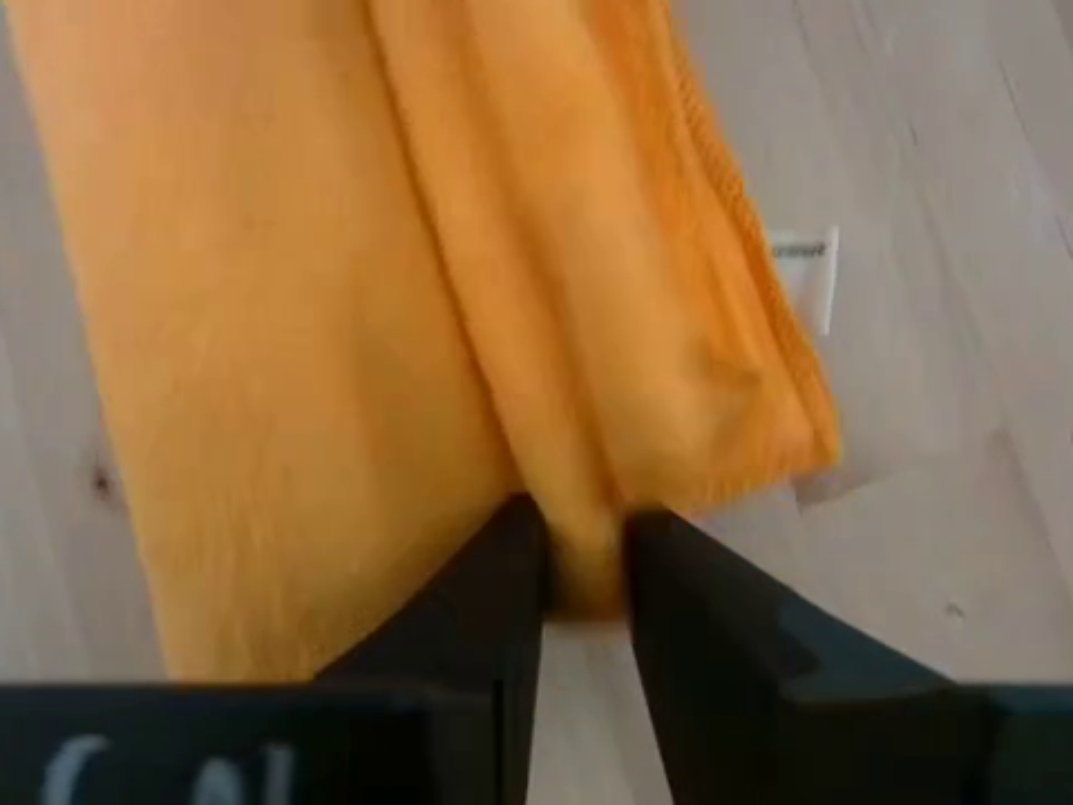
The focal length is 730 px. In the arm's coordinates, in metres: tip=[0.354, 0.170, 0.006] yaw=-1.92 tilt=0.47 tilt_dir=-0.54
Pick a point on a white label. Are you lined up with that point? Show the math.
White label: at (812, 282)
Spot straight below the gripper: (595, 526)
Offset right in the image ≈ 0.045 m
Offset up in the image ≈ 0.045 m
Image right, in the arm's axes = (cos(yaw), sin(yaw)) = (cos(-1.92), sin(-1.92)) = (-0.342, -0.940)
Image up, in the arm's axes = (-sin(yaw), cos(yaw)) = (0.940, -0.342)
Move = offset right × image right + offset up × image up = 0.045 × (-0.342, -0.940) + 0.045 × (0.940, -0.342) = (0.027, -0.058) m
Target = tip + move = (0.354, 0.170) + (0.027, -0.058) = (0.381, 0.112) m
Length of the move = √(0.027² + (-0.058)²) = 0.064 m
Lined up (within 0.02 m)? 0.064 ≥ 0.02, so no
